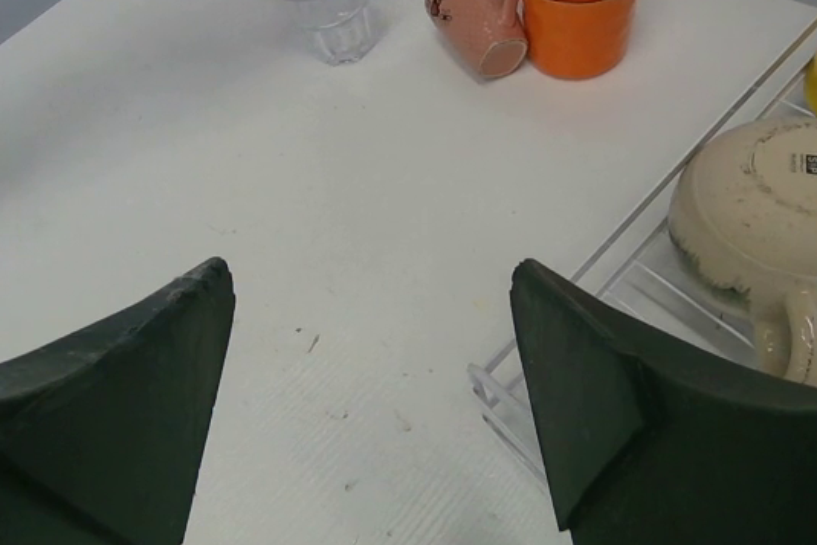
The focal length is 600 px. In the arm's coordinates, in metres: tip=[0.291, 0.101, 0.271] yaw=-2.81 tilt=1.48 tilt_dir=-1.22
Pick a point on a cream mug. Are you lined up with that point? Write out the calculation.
Cream mug: at (767, 205)
Spot straight below the gripper: (473, 464)
Offset right in the picture ≈ 0.152 m
Offset up in the picture ≈ 0.078 m
Picture right, in the arm's axes = (cos(yaw), sin(yaw)) = (cos(-2.81), sin(-2.81)) = (-0.946, -0.326)
Picture up, in the arm's axes = (-sin(yaw), cos(yaw)) = (0.326, -0.946)
Move = offset right × picture right + offset up × picture up = 0.152 × (-0.946, -0.326) + 0.078 × (0.326, -0.946) = (-0.118, -0.123) m
Target = tip + move = (0.291, 0.101) + (-0.118, -0.123) = (0.173, -0.022) m
Length of the move = √((-0.118)² + (-0.123)²) = 0.170 m
Lined up (within 0.02 m)? 0.170 ≥ 0.02, so no
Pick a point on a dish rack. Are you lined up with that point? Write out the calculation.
Dish rack: at (636, 274)
Spot straight below the gripper: (473, 464)
Offset right in the picture ≈ 0.118 m
Offset up in the picture ≈ 0.114 m
Picture right, in the arm's axes = (cos(yaw), sin(yaw)) = (cos(-2.81), sin(-2.81)) = (-0.946, -0.326)
Picture up, in the arm's axes = (-sin(yaw), cos(yaw)) = (0.326, -0.946)
Move = offset right × picture right + offset up × picture up = 0.118 × (-0.946, -0.326) + 0.114 × (0.326, -0.946) = (-0.074, -0.146) m
Target = tip + move = (0.291, 0.101) + (-0.074, -0.146) = (0.217, -0.045) m
Length of the move = √((-0.074)² + (-0.146)²) = 0.164 m
Lined up (within 0.02 m)? 0.164 ≥ 0.02, so no
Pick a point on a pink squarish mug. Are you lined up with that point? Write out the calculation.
Pink squarish mug: at (472, 6)
Spot straight below the gripper: (473, 464)
Offset right in the picture ≈ 0.035 m
Offset up in the picture ≈ 0.335 m
Picture right, in the arm's axes = (cos(yaw), sin(yaw)) = (cos(-2.81), sin(-2.81)) = (-0.946, -0.326)
Picture up, in the arm's axes = (-sin(yaw), cos(yaw)) = (0.326, -0.946)
Move = offset right × picture right + offset up × picture up = 0.035 × (-0.946, -0.326) + 0.335 × (0.326, -0.946) = (0.076, -0.328) m
Target = tip + move = (0.291, 0.101) + (0.076, -0.328) = (0.367, -0.227) m
Length of the move = √(0.076² + (-0.328)²) = 0.337 m
Lined up (within 0.02 m)? 0.337 ≥ 0.02, so no
